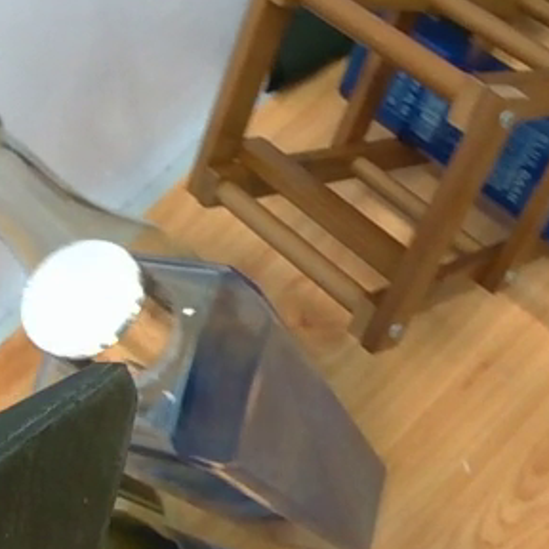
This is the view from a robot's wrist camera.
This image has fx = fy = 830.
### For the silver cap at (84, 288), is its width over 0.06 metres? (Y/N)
N

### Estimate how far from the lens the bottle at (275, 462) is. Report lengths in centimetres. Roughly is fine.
Looks like 29 centimetres.

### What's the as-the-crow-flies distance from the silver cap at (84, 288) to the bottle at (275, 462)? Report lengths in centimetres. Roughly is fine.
Roughly 10 centimetres in a straight line.

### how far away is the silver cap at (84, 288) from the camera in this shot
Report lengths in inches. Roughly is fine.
About 8 inches.

